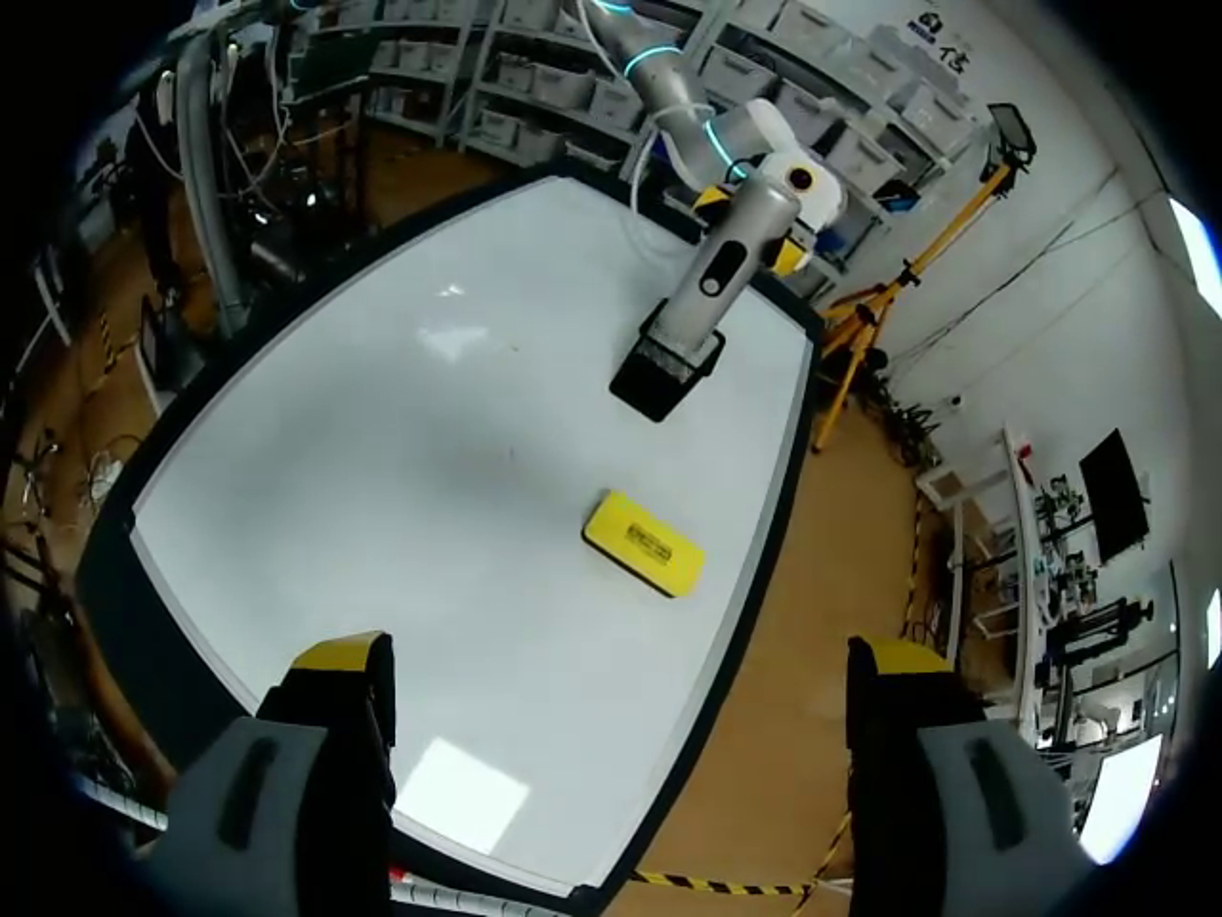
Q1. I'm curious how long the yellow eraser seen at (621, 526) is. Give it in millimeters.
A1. Probably 110 millimeters.

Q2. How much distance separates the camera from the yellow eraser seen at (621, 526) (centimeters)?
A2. That's 34.7 centimeters.

